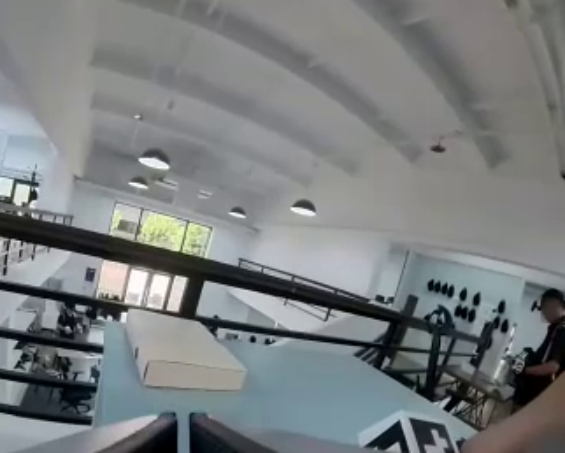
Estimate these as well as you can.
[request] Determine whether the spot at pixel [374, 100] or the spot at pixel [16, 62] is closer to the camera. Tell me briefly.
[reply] Looks like the spot at pixel [16, 62].
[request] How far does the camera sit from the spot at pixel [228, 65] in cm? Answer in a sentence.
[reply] It's roughly 373 cm from the lens.
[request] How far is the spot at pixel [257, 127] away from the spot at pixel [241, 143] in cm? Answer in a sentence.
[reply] My estimate is 77 cm.
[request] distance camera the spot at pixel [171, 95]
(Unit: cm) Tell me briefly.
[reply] About 432 cm from the camera.
